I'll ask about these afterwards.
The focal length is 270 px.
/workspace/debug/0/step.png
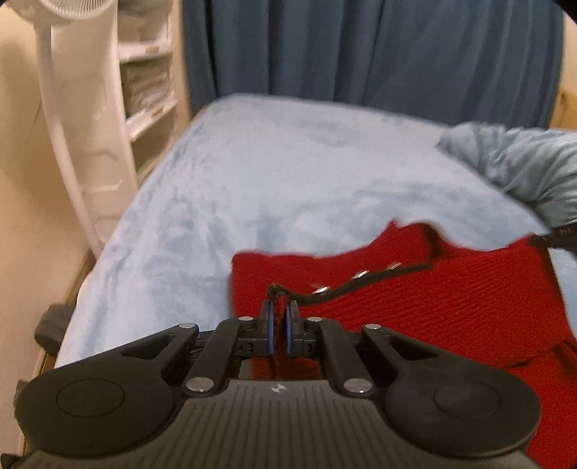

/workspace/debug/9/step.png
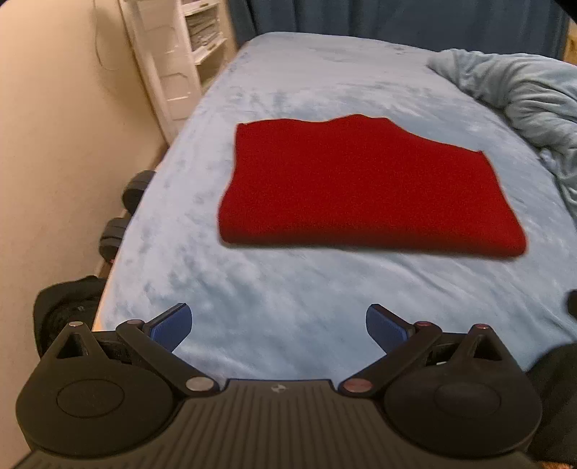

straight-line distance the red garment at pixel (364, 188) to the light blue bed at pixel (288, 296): 19.4 centimetres
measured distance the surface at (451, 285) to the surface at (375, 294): 12.3 centimetres
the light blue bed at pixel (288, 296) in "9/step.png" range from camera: 32.2 centimetres
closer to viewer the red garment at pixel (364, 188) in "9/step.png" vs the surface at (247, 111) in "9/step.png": the red garment at pixel (364, 188) in "9/step.png"
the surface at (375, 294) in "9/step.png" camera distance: 32.2 centimetres
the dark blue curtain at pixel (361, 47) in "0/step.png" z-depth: 85.6 centimetres
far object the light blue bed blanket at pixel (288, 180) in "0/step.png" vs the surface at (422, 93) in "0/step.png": the surface at (422, 93) in "0/step.png"
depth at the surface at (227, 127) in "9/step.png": 55.5 centimetres
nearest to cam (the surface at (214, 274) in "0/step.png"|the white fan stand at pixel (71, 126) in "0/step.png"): the surface at (214, 274) in "0/step.png"
